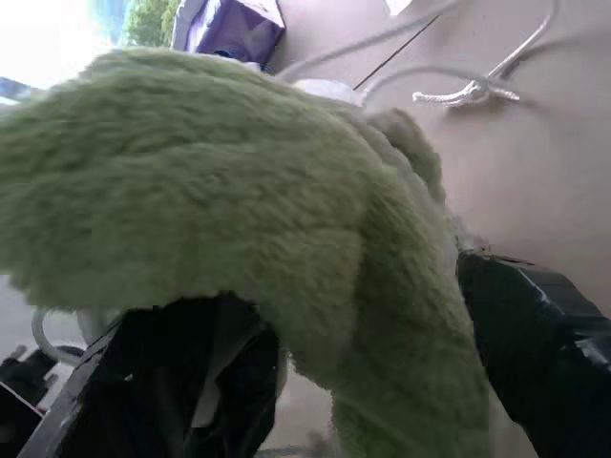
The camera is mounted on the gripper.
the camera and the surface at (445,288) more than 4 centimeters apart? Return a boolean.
True
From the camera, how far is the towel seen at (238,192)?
Around 5.5 centimeters
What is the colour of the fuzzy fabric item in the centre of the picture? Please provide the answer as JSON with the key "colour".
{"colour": "green"}
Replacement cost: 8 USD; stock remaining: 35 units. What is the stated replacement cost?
8 USD
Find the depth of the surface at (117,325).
Around 6.4 centimeters
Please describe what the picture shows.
The picture shows a soft, fuzzy item between the black jaws of a gripper, with white cords and a purple and white object on a pale surface behind it.
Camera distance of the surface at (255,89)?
Around 6.3 centimeters
